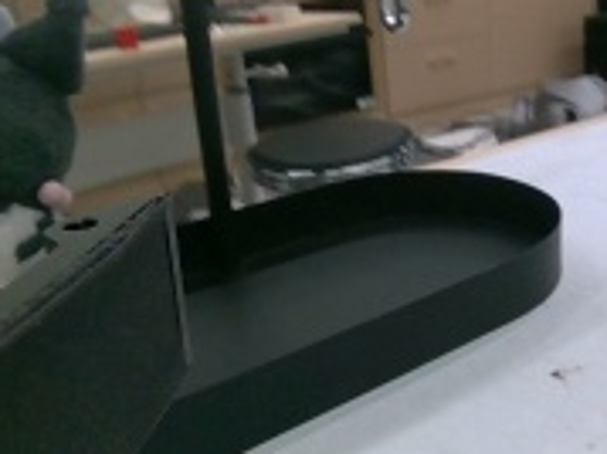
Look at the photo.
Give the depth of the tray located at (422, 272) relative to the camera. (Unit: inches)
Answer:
14.9 inches.
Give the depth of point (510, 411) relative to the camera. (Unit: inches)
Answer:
10.3 inches.
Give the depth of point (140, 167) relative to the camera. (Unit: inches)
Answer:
79.2 inches.
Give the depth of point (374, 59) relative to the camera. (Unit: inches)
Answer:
118.6 inches.
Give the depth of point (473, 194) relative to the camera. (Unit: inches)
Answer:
16.9 inches.
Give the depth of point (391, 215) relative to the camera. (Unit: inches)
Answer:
17.5 inches.
